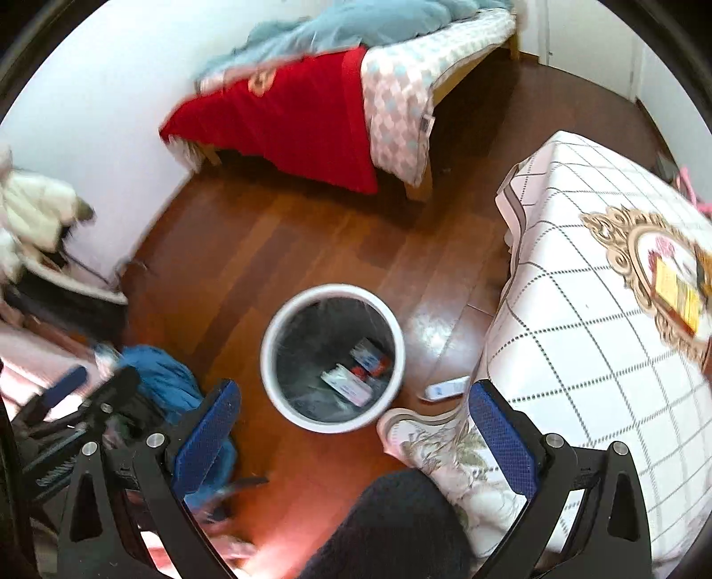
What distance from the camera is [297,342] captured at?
52.3 centimetres

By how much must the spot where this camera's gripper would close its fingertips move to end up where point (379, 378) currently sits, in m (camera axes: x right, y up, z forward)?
(0.060, -0.142, 0.497)

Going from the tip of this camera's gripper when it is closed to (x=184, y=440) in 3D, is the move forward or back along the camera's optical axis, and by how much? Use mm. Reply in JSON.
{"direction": "back", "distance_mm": 66}

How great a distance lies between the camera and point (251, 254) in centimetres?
96.2

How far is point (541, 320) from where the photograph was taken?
0.677 feet

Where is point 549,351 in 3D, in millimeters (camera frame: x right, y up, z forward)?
(172, -43, 193)

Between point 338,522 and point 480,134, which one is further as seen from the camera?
point 480,134

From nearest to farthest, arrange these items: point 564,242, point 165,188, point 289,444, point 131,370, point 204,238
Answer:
point 131,370 → point 564,242 → point 289,444 → point 204,238 → point 165,188

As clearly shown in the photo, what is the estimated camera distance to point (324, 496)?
56.1 cm

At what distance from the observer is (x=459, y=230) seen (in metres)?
0.76

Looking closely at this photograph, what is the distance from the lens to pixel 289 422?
668 millimetres

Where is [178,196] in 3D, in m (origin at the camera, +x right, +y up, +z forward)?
(-1.108, 0.666, 1.388)

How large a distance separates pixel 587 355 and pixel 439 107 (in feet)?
4.47

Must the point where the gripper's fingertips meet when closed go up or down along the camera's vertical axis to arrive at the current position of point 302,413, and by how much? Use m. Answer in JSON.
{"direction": "down", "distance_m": 0.149}

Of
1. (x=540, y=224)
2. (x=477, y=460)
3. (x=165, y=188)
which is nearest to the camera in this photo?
(x=477, y=460)

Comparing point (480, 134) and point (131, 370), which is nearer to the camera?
point (131, 370)

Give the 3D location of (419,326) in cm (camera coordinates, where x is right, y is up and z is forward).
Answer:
(16.5, -6.1, 67.7)

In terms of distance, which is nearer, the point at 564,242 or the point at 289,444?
the point at 564,242

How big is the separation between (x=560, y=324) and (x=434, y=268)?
54.5 cm

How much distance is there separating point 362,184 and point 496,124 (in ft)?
2.51

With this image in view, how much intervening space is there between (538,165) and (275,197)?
3.233ft

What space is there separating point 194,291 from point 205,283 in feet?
0.21

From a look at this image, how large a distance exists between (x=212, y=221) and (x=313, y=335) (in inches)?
37.62

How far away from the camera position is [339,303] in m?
0.49

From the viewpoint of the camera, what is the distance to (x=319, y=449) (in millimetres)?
617

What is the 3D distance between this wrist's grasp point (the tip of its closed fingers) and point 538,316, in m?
0.19

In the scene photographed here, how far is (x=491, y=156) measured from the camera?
0.85 m
